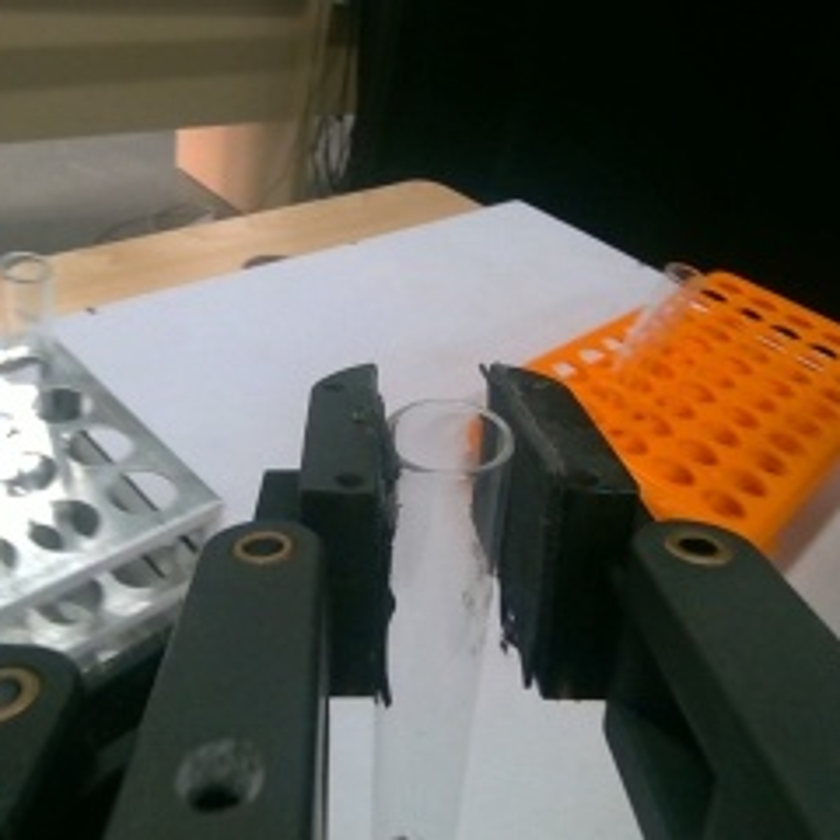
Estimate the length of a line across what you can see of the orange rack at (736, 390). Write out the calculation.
Real size ≈ 12.3 cm
Edges: (633, 317), (825, 474)
Apparent size = √((825 - 633)² + (474 - 317)²) = 248 px
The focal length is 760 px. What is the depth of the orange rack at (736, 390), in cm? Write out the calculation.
Depth = focal length · real size / apparent size = 760 · 12.3 / 248 = 37.7 cm
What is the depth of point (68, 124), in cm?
153.8
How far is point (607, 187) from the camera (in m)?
1.249
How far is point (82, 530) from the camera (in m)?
0.202
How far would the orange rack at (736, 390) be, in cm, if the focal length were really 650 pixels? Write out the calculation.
Depth = focal length · real size / apparent size = 650 · 12.3 / 248 = 32.2 cm
